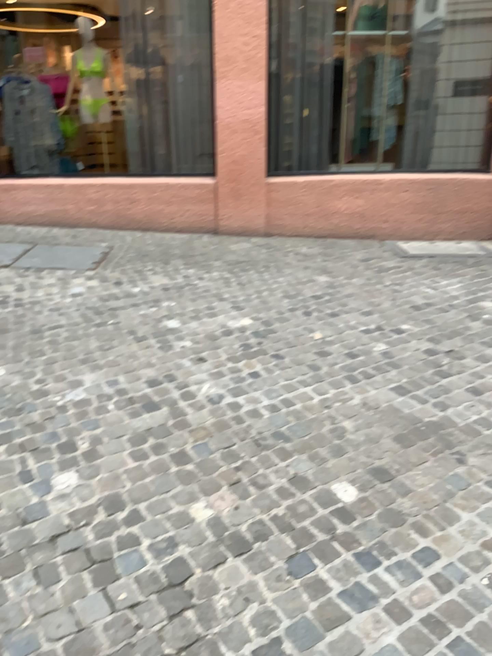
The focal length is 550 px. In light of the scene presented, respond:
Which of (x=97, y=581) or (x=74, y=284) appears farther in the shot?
(x=74, y=284)

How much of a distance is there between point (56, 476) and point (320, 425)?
1172mm

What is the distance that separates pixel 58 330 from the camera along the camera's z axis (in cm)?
337

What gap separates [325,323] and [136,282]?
4.97 ft

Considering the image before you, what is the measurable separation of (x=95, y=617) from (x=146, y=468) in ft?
2.20

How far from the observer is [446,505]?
2113 mm

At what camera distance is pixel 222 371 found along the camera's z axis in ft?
9.78

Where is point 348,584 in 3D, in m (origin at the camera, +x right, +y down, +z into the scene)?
(0.33, 0.85, 1.77)

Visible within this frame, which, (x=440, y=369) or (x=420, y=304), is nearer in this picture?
(x=440, y=369)

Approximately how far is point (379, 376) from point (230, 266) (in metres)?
1.95

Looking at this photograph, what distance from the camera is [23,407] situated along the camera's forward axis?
2.62 meters

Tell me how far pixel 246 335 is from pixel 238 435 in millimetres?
989

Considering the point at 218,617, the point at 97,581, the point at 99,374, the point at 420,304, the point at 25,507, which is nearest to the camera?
the point at 218,617

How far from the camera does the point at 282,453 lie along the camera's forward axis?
2371 millimetres

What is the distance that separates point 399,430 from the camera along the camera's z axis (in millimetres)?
2531

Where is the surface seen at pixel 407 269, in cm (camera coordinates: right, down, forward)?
(135, -43, 456)

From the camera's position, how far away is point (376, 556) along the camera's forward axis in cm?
188

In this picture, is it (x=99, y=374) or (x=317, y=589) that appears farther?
(x=99, y=374)

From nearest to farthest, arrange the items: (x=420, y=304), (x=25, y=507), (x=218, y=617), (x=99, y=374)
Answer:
(x=218, y=617) < (x=25, y=507) < (x=99, y=374) < (x=420, y=304)

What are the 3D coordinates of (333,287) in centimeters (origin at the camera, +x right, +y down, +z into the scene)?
(67, -25, 415)

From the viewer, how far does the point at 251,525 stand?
1993 mm

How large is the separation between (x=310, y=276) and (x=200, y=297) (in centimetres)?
96

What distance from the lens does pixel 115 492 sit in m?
2.13
